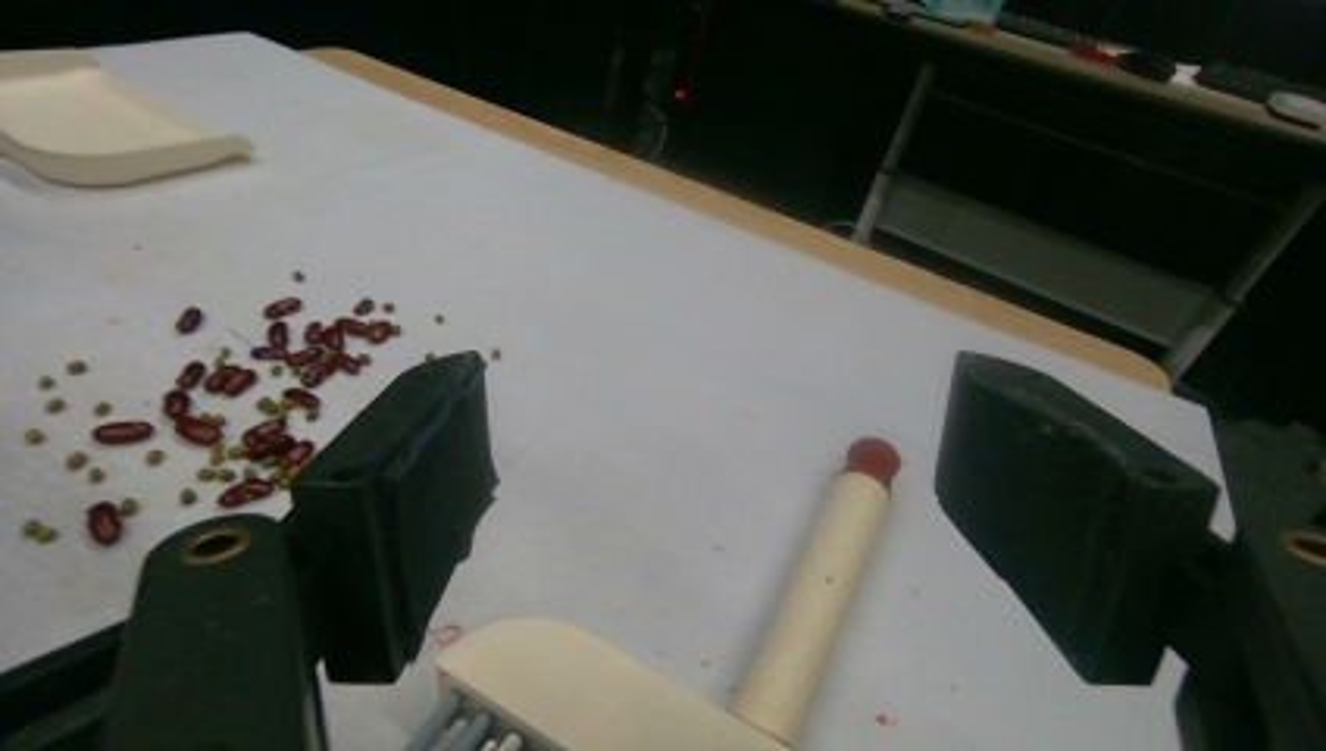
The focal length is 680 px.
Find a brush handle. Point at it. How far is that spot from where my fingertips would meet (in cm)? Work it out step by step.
Where the fingertips would meet: pixel (715, 414), depth ≈ 11.2 cm
Brush handle: pixel (786, 674), depth ≈ 20.1 cm
Forward = object depth - fingertip depth = 20.1 - 11.2 = 8.9 cm
Right of the fingertips ≈ 2.8 cm
Down from the fingertips ≈ 8.2 cm
Total distance = sqrt(forward^2 + right^2 + down^2) = sqrt(8.9^2 + 2.8^2 + 8.2^2) = 12.4 cm
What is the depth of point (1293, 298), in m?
1.343
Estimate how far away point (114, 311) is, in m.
0.287
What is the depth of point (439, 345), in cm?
31.1
